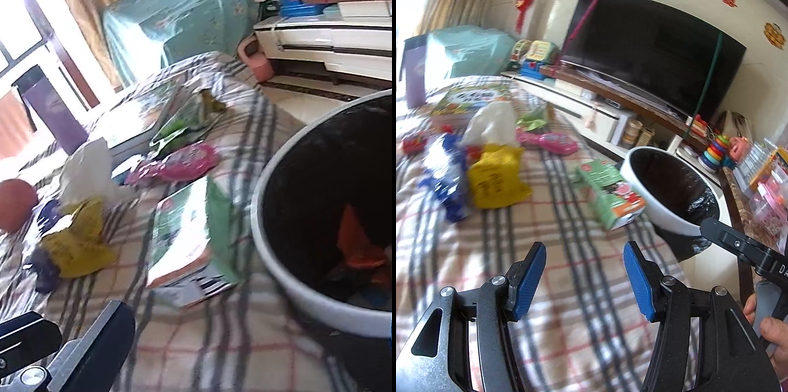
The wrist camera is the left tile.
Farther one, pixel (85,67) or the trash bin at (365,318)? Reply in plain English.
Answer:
Pixel (85,67) is deeper.
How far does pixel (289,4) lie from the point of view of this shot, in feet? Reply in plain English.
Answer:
4.6 feet.
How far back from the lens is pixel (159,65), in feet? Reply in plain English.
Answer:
Depth: 5.7 feet.
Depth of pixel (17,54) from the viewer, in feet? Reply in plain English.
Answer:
The camera is 11.1 feet from pixel (17,54).
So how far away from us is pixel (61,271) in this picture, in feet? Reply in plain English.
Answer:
Looks like 1.0 feet.
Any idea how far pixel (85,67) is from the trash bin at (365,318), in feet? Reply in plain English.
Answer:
Best guess: 9.1 feet.
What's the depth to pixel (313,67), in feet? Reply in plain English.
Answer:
About 4.8 feet.
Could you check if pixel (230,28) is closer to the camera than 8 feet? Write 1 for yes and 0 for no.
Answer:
1
